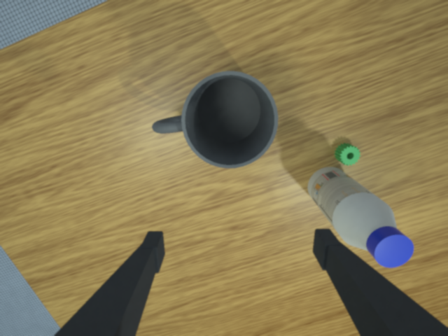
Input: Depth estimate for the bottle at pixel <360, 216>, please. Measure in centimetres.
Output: 22.8 cm
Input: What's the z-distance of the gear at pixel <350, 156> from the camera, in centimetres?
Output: 31.4 cm
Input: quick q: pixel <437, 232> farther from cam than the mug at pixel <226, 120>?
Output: Yes
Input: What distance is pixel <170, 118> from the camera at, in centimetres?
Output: 27.9 cm
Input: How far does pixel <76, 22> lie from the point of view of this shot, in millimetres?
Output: 284 mm
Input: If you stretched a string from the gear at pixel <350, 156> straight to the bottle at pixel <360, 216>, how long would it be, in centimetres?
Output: 10.8 cm
